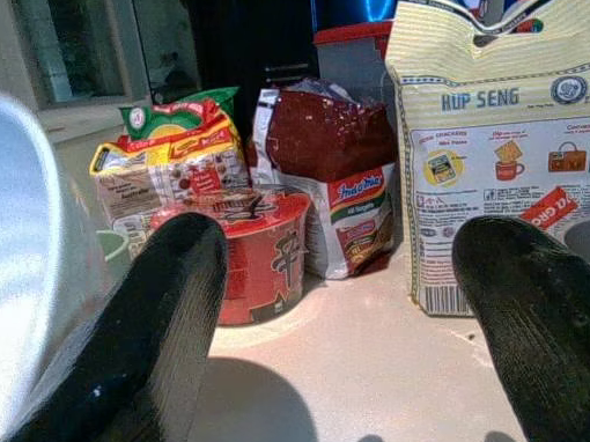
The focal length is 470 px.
- What's the length of the vector from pixel (421,50) to pixel (200,300), in mm? Format: JSON
- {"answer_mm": 269}
- How far from the camera would you say pixel (375,297) is, in mm? Format: JSON
- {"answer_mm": 384}
- Along the viewing direction, how far away is pixel (197,192), in mm? Format: JSON
- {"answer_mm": 444}
- Would you say pixel (421,50) or pixel (200,300) is farther from the camera? Format: JSON
- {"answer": "pixel (421,50)"}
- Guess how far pixel (463,192) is from the lens. Use mm. Format: JSON
- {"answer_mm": 296}
